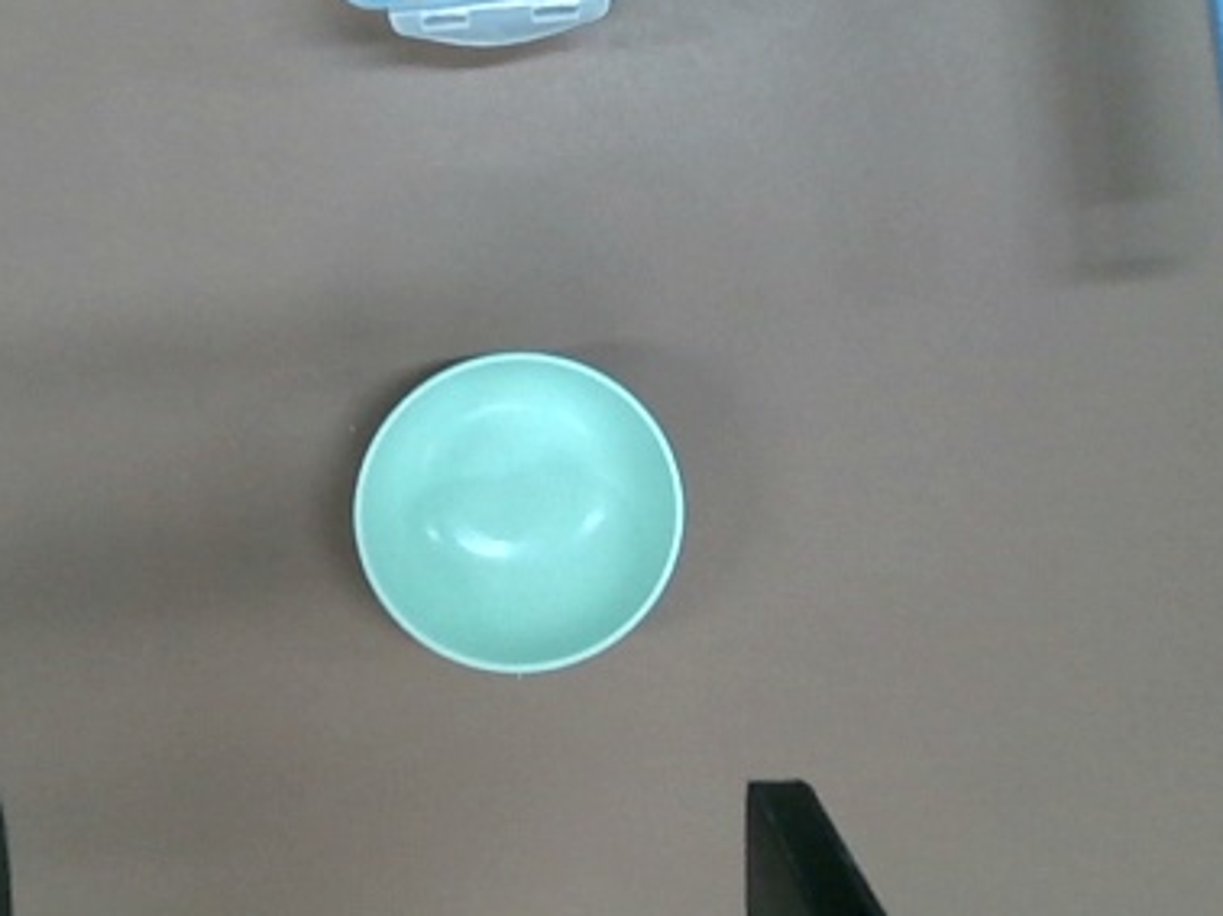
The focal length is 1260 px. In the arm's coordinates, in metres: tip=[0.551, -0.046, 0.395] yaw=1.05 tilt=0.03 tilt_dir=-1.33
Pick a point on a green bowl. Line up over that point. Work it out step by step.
Green bowl: pixel (522, 490)
Going straight down, the gripper lands at: (445, 377)
Error right in the image ≈ 0.032 m
Error up in the image ≈ -0.056 m
Image right, in the arm's axes = (cos(yaw), sin(yaw)) = (cos(1.05), sin(1.05)) = (0.498, 0.867)
Image up, in the arm's axes = (-sin(yaw), cos(yaw)) = (-0.867, 0.498)
Move = error right × image right + error up × image up = 0.032 × (0.498, 0.867) + (-0.056) × (-0.867, 0.498) = (0.064, 0.000) m
New position = tip + move = (0.551, -0.046) + (0.064, 0.000) = (0.615, -0.046) m
Distance to move = √(0.064² + 0.000²) = 0.064 m
Lined up before moving (within 0.02 m)? 0.064 ≥ 0.02, so no
